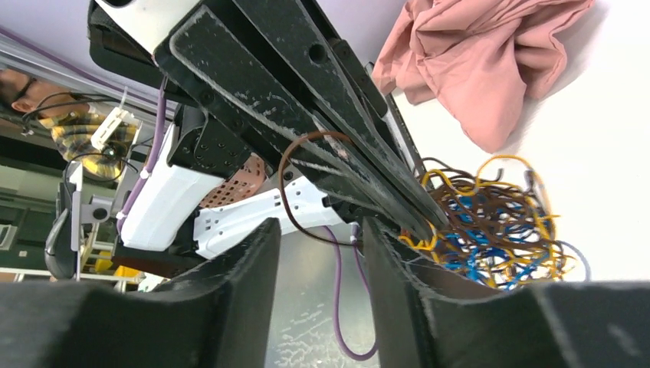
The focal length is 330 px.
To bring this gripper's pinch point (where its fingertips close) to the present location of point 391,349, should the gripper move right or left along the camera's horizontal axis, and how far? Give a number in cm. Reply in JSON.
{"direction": "right", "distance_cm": 2.1}

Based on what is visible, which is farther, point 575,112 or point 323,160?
point 575,112

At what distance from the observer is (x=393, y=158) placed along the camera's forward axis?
0.408 ft

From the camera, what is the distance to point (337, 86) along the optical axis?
12.9 cm

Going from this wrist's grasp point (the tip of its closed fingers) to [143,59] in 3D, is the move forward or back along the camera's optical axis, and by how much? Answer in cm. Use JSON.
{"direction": "forward", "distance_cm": 6.7}

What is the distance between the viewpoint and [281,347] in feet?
2.037

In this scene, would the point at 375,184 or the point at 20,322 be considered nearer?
the point at 20,322

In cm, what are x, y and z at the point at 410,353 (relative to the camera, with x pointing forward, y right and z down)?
(7.3, 1.9, 3.8)

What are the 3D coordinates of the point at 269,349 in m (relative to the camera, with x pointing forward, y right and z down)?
(0.649, -0.106, 0.324)

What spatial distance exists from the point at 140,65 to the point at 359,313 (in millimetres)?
430

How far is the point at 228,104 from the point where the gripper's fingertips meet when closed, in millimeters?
68

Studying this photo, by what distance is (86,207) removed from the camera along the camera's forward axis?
0.595 meters

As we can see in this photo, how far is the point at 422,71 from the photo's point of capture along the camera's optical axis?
474 mm

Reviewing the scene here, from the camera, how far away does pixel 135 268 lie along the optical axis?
1.344 feet

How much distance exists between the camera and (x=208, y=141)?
0.858 ft

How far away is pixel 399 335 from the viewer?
0.083 meters

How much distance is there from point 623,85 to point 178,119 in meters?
0.430

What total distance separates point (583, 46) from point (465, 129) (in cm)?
14.6

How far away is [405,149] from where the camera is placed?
516 millimetres

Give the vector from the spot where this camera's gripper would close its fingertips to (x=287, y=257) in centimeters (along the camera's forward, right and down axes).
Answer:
(53.4, -7.3, 13.2)

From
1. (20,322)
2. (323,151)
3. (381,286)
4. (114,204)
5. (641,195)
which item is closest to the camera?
(20,322)

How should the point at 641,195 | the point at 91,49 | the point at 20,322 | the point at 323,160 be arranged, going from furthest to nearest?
the point at 641,195
the point at 91,49
the point at 323,160
the point at 20,322

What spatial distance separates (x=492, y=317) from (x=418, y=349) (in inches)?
1.11

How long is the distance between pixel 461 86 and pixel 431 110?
0.093 meters

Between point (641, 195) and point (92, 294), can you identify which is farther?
point (641, 195)

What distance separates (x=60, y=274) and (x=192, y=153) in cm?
35.2

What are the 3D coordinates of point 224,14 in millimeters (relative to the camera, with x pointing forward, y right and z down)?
(127, -38, -66)
